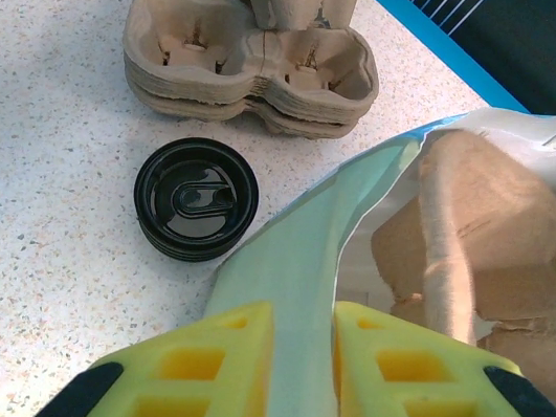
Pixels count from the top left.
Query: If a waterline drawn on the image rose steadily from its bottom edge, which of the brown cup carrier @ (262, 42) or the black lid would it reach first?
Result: The black lid
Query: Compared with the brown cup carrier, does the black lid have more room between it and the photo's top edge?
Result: Yes
